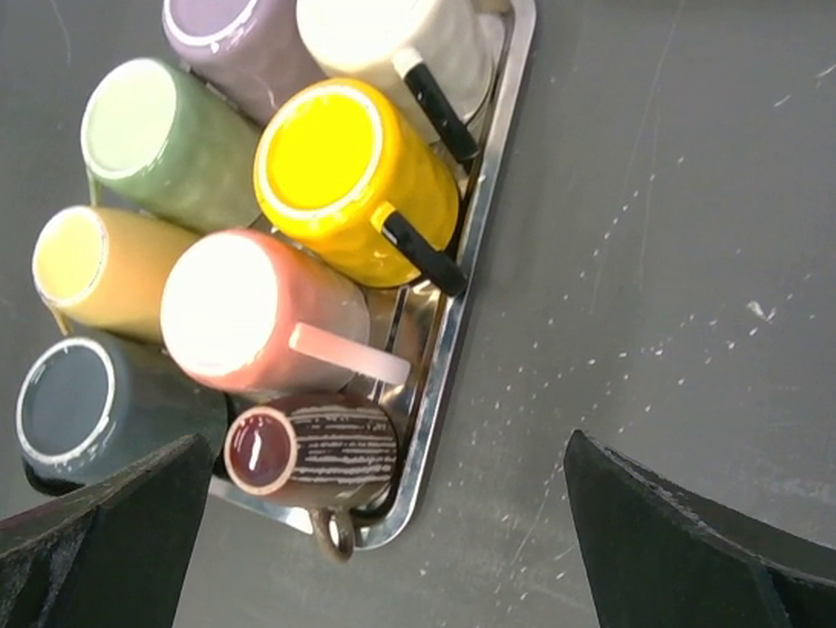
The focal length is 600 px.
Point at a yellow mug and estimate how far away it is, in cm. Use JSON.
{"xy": [349, 181], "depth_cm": 28.0}
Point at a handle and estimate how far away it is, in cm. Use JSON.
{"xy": [418, 77], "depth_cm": 29.0}
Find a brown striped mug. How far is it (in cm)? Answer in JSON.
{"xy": [319, 454], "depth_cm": 28.6}
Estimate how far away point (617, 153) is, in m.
0.32
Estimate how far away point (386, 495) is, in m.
0.35
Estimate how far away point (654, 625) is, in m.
0.10
